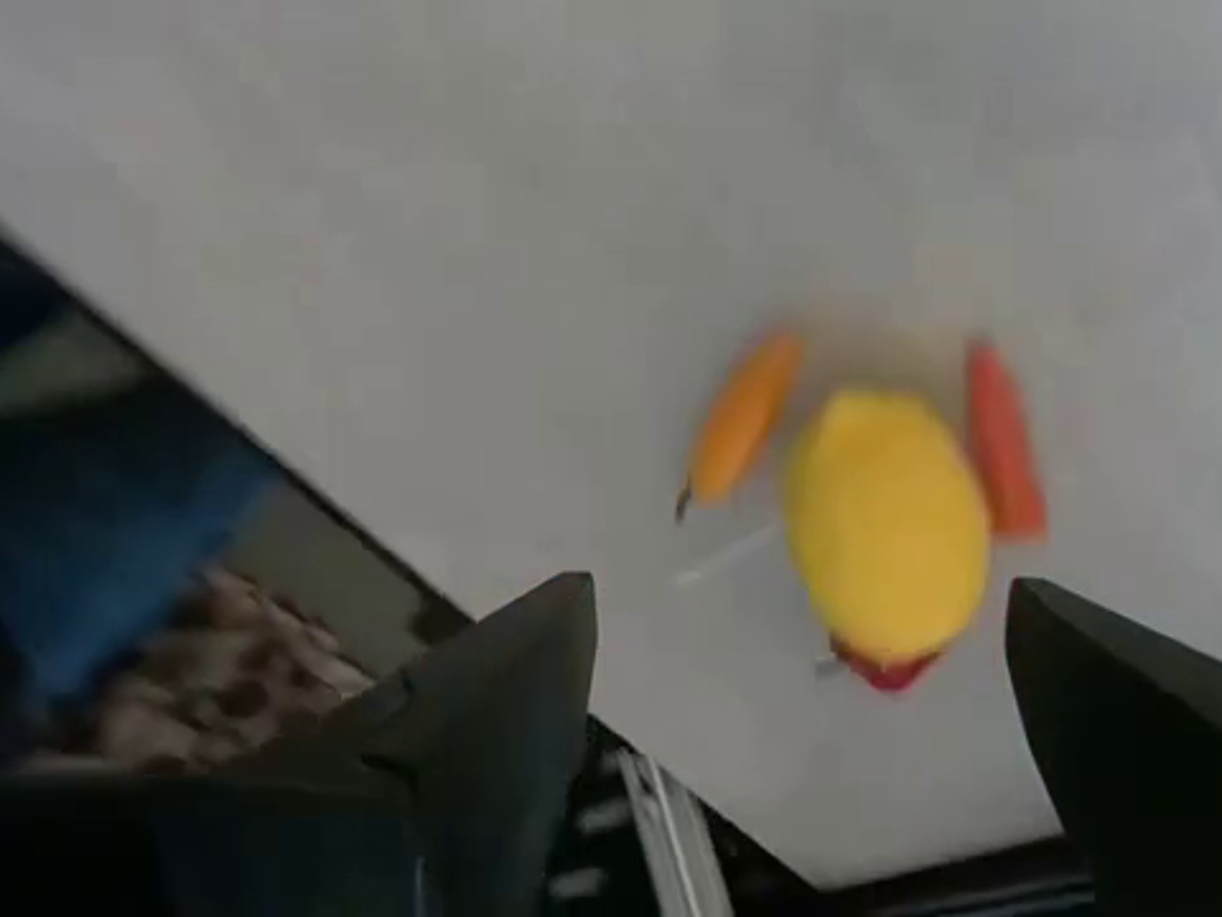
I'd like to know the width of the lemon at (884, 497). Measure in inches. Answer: 2
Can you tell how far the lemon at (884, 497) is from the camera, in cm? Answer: 18
